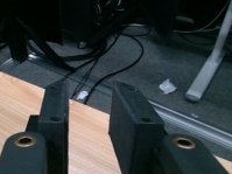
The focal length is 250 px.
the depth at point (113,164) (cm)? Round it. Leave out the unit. 33
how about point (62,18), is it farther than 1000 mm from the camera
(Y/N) Y
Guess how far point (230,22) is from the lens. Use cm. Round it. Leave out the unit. 140
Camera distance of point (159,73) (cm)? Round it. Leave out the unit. 152
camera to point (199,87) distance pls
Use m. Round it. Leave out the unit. 1.36
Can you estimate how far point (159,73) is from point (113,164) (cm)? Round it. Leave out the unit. 122
